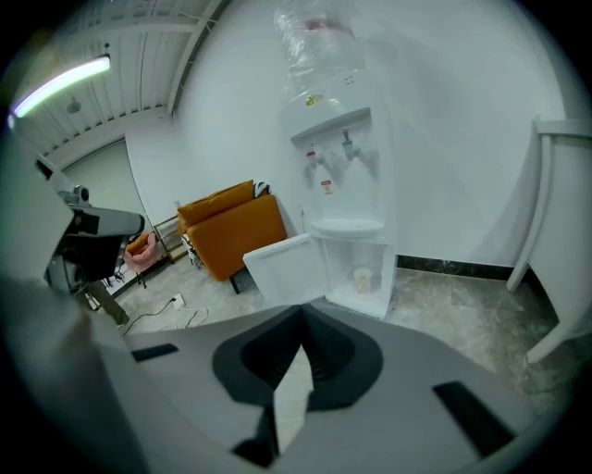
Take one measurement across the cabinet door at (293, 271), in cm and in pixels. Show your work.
True size ≈ 30.6 cm
Endpoints: (256, 284), (323, 261)
Size in pixels = √((323 - 256)² + (284 - 261)²) = 71 px
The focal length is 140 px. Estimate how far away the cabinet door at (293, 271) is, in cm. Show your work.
Distance = focal length · true size / size in pixels = 140 · 30.6 / 71 = 60.3 cm
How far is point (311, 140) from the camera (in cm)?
35.0
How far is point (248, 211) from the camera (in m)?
0.94
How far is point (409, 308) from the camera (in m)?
0.50
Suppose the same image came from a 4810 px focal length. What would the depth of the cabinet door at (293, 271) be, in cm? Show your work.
Distance = focal length · true size / size in pixels = 4810 · 30.6 / 71 = 2073.0 cm
